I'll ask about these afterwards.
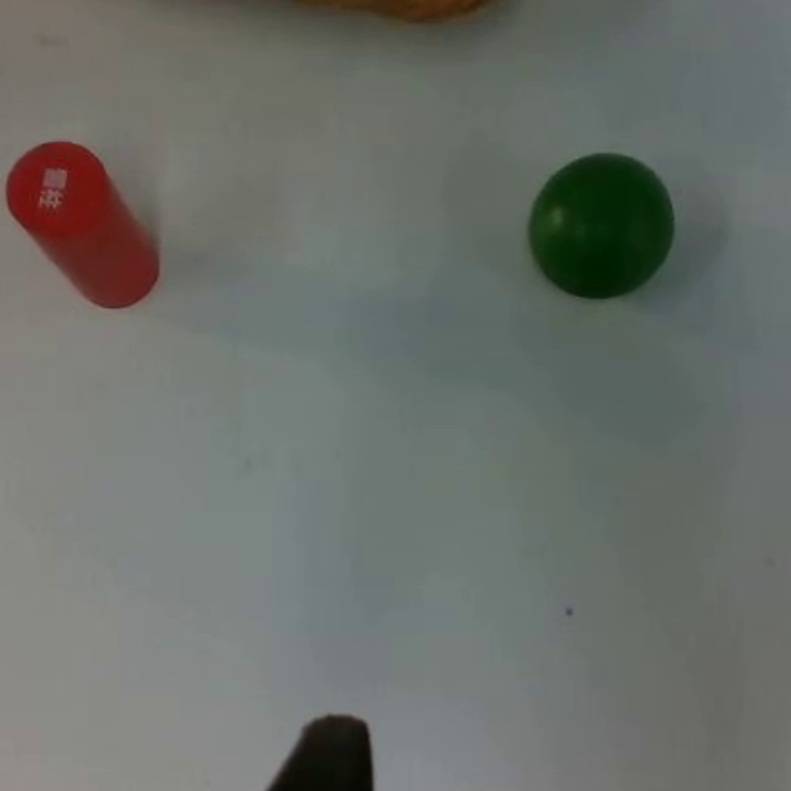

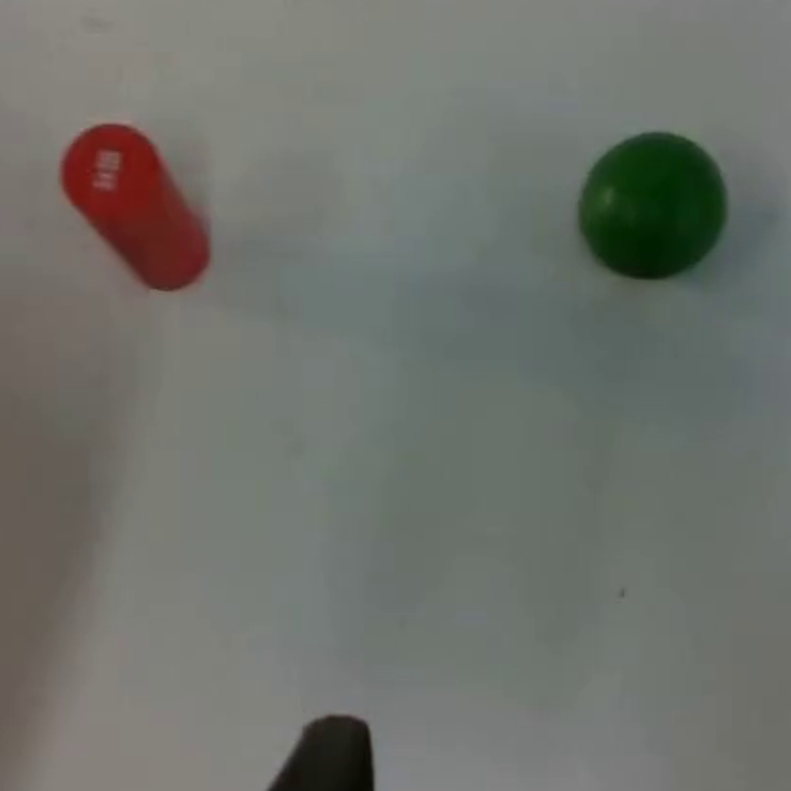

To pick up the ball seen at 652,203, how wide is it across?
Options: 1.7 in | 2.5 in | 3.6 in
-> 1.7 in
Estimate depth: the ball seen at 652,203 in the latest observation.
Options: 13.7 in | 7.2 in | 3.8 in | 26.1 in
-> 13.7 in
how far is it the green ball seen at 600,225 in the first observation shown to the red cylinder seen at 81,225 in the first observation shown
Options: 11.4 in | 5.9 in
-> 5.9 in
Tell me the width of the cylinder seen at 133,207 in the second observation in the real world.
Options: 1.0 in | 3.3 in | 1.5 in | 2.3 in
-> 1.0 in
